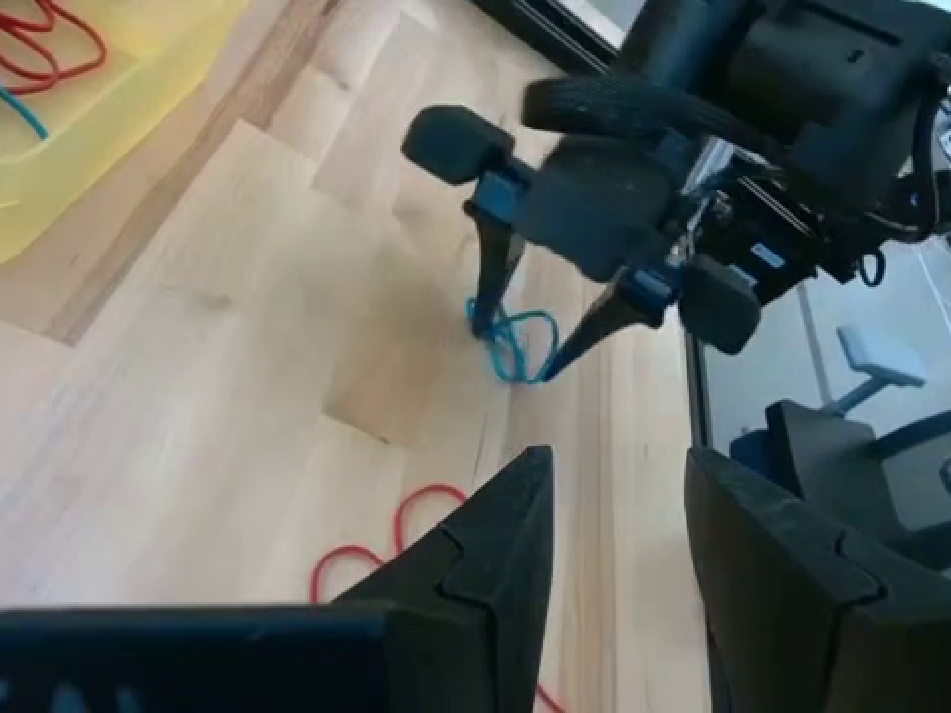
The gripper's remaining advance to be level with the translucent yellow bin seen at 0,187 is 95 mm.
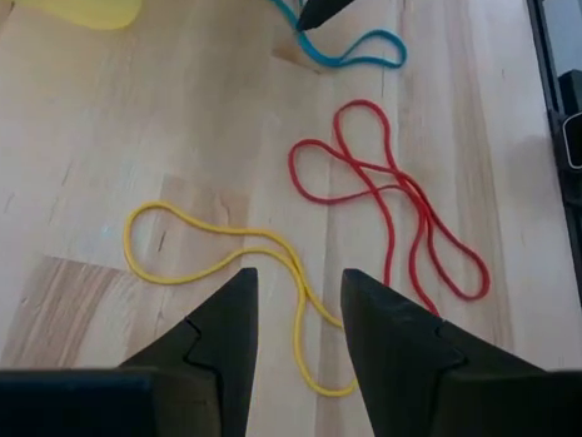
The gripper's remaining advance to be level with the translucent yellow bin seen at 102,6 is 138 mm.
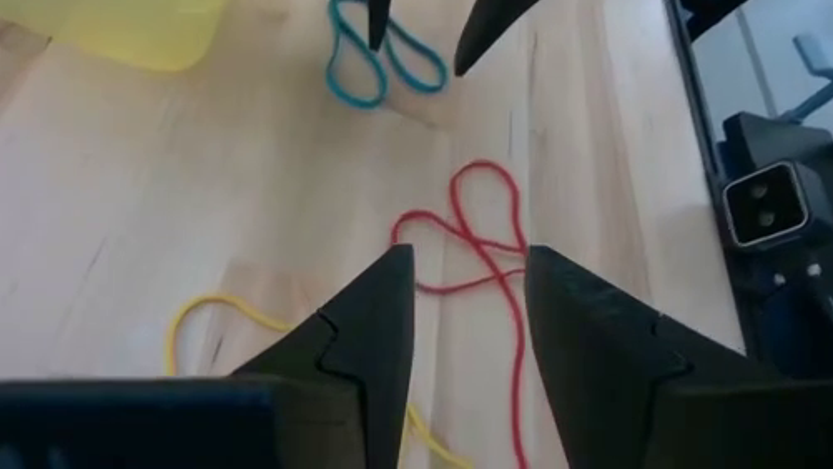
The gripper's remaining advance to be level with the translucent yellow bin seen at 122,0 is 97 mm.
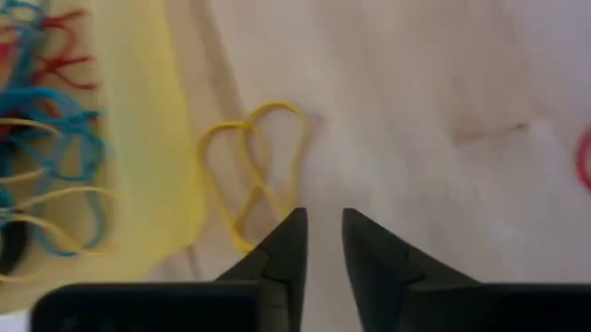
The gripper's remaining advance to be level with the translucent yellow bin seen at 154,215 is 35 mm.
